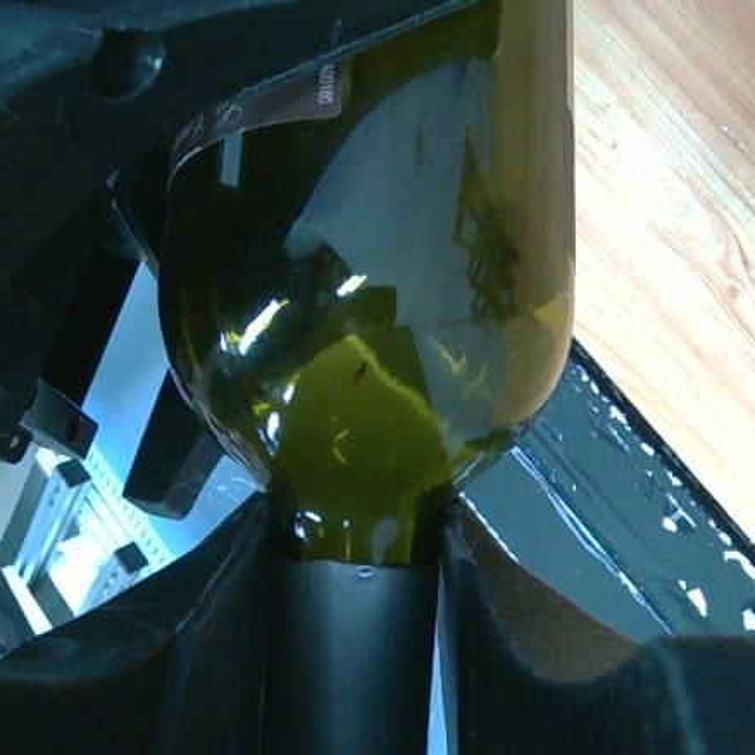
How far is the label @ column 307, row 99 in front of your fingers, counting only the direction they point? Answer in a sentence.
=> The axial distance from the jaws to the label @ column 307, row 99 is 2.1 cm.
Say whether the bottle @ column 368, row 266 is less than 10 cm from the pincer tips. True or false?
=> true
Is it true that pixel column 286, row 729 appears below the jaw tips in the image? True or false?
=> True.
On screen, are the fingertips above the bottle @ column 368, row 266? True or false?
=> False.
